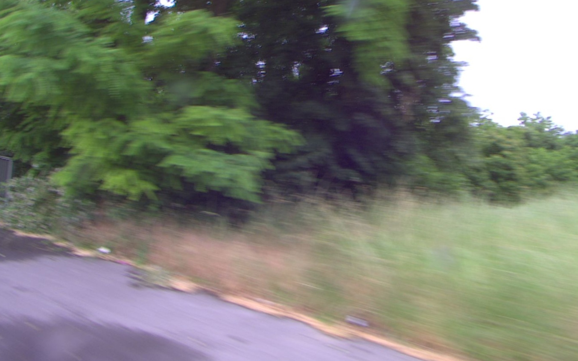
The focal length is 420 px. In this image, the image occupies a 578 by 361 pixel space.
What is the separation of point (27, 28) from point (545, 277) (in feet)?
20.2

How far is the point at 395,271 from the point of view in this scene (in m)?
4.78

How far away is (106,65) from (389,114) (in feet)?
16.9

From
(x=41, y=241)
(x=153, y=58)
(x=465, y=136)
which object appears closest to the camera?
(x=153, y=58)

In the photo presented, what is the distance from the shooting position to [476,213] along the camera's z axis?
8.15 meters

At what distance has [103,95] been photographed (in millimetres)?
5900

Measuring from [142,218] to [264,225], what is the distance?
1879 mm

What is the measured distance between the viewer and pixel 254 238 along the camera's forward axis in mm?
6652

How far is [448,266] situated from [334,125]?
450cm

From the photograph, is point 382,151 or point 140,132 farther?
point 382,151

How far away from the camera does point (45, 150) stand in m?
8.43

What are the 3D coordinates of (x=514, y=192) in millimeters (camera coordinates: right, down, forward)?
(7472, 393, 13685)

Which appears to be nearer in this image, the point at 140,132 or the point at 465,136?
the point at 140,132

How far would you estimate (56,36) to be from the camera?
15.5 feet

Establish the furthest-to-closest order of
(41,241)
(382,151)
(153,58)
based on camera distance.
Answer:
1. (382,151)
2. (41,241)
3. (153,58)

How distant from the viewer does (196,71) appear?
7556 millimetres

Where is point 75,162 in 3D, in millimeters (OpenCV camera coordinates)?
(-3412, -269, 6906)

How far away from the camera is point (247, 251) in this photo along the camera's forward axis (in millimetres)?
5237

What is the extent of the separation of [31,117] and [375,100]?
6972 mm

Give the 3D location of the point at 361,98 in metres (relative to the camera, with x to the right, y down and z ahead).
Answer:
(1.37, -1.47, 7.89)

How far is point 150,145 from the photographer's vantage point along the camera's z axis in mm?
5526

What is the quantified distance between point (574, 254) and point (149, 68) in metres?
6.69
